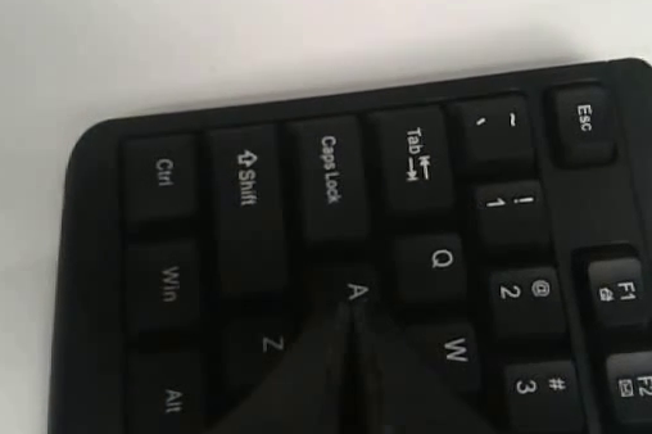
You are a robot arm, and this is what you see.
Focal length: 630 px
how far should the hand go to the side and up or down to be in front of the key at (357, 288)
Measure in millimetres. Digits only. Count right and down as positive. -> +2, -10
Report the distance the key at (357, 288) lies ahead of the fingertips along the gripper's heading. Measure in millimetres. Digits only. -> 20
